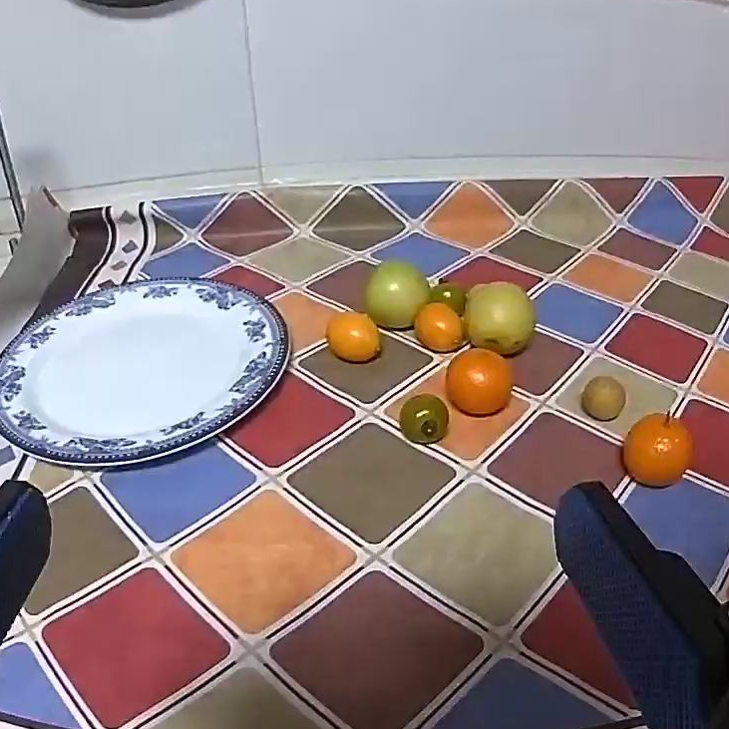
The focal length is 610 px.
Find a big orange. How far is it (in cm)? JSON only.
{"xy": [478, 379], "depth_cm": 34.4}
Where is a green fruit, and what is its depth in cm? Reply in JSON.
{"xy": [500, 320], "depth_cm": 38.6}
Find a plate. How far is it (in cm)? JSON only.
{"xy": [129, 374], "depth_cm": 41.6}
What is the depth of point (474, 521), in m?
0.289
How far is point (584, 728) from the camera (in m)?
0.184
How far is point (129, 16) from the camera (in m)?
0.515
